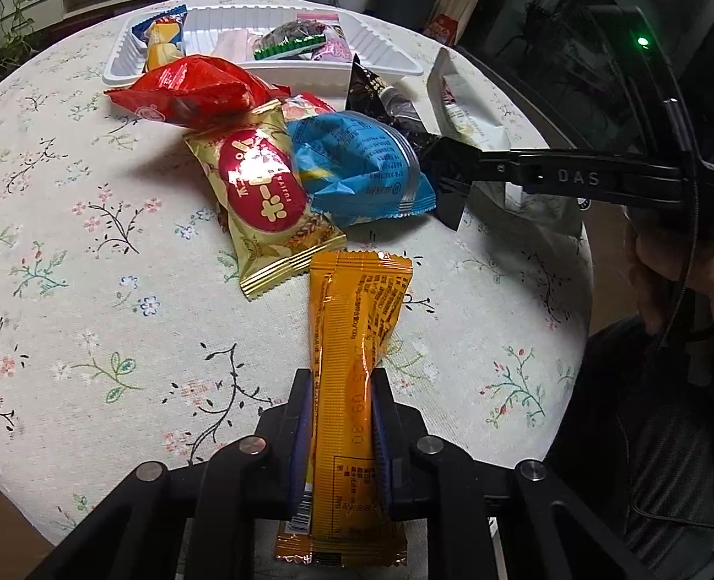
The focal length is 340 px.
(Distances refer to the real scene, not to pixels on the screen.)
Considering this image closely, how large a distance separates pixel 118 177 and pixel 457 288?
201mm

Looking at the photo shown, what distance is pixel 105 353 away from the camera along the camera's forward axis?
109mm

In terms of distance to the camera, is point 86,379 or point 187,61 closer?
point 86,379

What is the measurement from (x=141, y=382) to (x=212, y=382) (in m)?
0.029

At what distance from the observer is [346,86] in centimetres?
25.8

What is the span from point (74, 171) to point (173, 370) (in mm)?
151

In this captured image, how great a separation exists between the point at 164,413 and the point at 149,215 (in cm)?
10.1

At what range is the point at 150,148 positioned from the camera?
0.172 metres

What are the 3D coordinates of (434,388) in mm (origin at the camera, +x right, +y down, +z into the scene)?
(33, 41, 137)

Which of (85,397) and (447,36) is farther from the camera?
(447,36)

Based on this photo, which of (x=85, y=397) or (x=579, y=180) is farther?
(x=579, y=180)

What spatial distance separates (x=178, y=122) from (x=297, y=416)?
151 mm

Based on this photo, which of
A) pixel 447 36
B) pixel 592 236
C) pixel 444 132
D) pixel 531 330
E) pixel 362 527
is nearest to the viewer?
pixel 362 527

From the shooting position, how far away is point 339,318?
0.125 meters

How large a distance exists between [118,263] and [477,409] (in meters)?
0.176

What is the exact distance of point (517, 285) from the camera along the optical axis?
0.188 metres

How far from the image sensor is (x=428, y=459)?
73mm

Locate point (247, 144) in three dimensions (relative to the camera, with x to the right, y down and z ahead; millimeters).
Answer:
(-49, -66, 137)

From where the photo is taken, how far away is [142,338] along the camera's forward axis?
118 millimetres

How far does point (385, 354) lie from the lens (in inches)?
5.57

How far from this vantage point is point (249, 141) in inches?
5.42

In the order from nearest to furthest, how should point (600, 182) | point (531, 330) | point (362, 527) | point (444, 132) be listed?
point (362, 527), point (600, 182), point (531, 330), point (444, 132)

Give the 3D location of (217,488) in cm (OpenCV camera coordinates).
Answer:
(-2.9, 4.2, 5.9)
